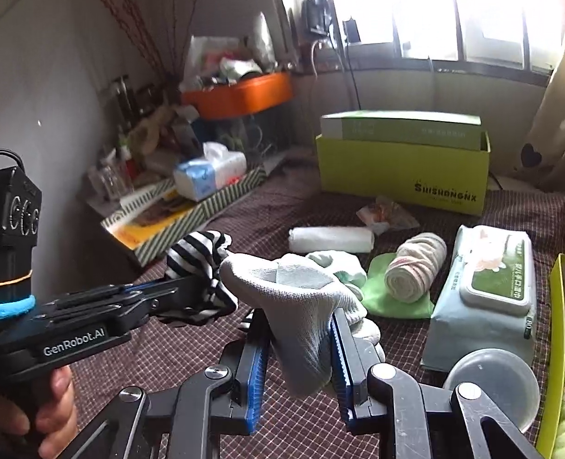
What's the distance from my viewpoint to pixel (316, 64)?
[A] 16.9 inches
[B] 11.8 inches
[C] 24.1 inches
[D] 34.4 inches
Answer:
C
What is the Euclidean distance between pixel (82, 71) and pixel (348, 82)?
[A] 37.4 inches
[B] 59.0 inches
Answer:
A
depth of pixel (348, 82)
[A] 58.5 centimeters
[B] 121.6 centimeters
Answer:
A
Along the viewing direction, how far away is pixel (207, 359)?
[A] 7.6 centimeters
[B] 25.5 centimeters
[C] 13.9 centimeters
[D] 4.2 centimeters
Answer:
B
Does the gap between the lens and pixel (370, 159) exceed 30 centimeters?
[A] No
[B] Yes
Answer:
B
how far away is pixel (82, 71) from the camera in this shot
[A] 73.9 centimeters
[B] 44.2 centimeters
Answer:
A
